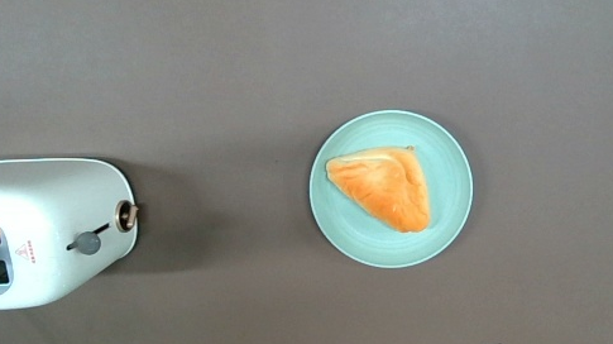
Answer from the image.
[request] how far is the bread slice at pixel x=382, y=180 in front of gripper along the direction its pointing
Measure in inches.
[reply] Roughly 16.6 inches.
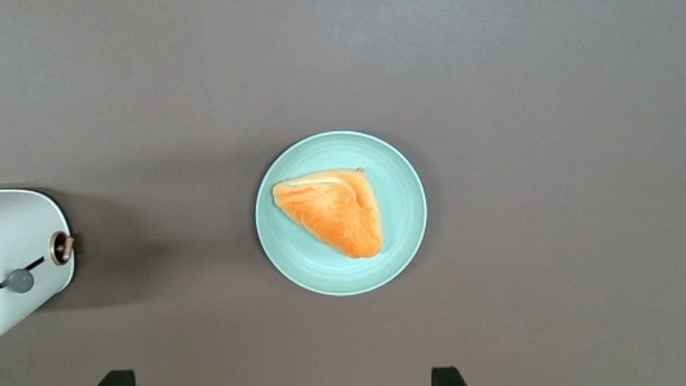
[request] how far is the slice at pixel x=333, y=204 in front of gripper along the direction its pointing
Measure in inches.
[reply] Roughly 16.1 inches.
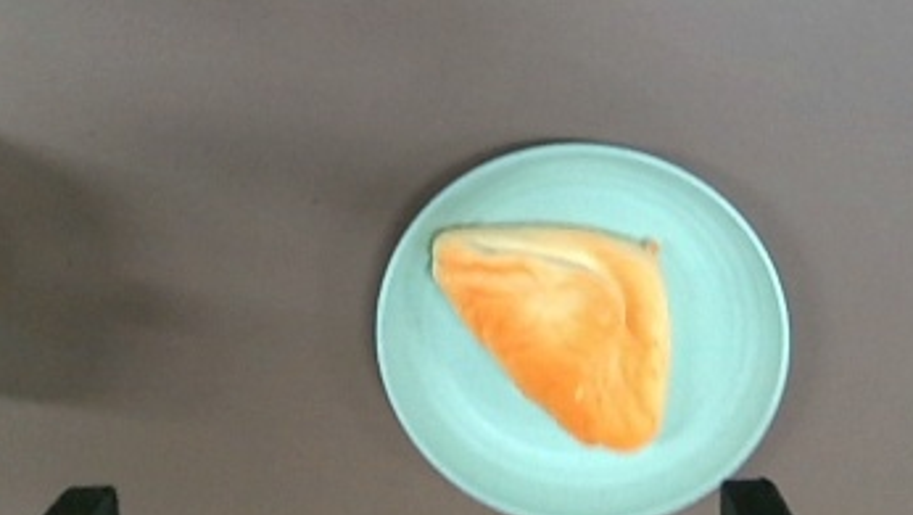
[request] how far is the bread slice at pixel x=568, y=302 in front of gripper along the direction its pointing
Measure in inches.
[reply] Roughly 12.2 inches.
